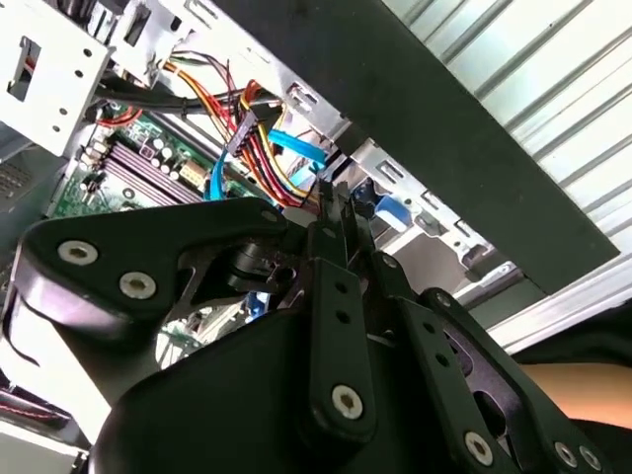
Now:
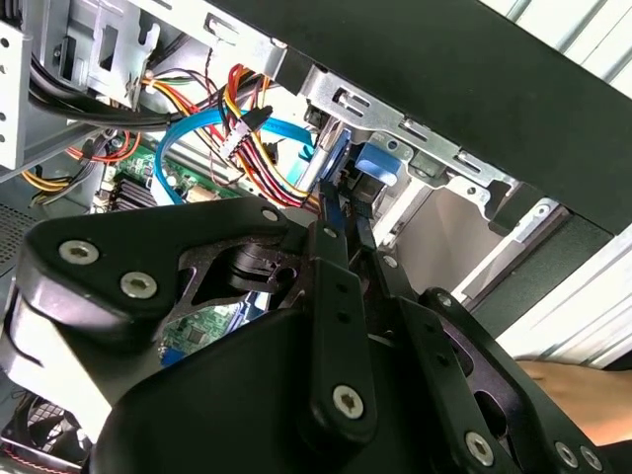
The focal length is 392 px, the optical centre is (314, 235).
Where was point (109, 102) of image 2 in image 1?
[123, 73]
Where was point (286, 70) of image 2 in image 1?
[345, 137]
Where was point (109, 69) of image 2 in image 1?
[133, 44]
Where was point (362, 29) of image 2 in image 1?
[416, 126]
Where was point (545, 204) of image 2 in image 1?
[507, 265]
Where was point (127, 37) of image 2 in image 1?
[160, 18]
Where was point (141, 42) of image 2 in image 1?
[173, 29]
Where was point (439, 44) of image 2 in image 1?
[468, 150]
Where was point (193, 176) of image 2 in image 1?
[188, 150]
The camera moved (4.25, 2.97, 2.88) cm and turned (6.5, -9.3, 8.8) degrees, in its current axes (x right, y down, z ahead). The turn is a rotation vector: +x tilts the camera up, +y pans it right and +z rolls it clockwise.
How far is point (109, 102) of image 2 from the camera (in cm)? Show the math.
In image 1: (123, 73)
Lens distortion: small
Corrected for the turn = (123, 73) rotated by (-6.5, 9.3, -8.8) degrees = (185, 154)
Disparity in x = 185 - 109 = 76 px
Pixels from centre = 185 - 314 = -129 px
Depth = (focal length * move right - pixels from centre * move ahead) / disparity = (392 * 4.25 - (-129) * 2.88) / 76 = (1666 - (-371.52)) / 76 = 2037.52 / 76 = 26.8 cm
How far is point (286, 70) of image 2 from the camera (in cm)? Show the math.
In image 1: (345, 137)
Lens distortion: small
Corrected for the turn = (345, 137) rotated by (-6.5, 9.3, -8.8) degrees = (397, 173)
Disparity in x = 397 - 286 = 111 px
Pixels from centre = 397 - 314 = 83 px
Depth = (focal length * move right - pixels from centre * move ahead) / disparity = (392 * 4.25 - 83 * 2.88) / 111 = (1666 - 239.04) / 111 = 1426.96 / 111 = 12.9 cm
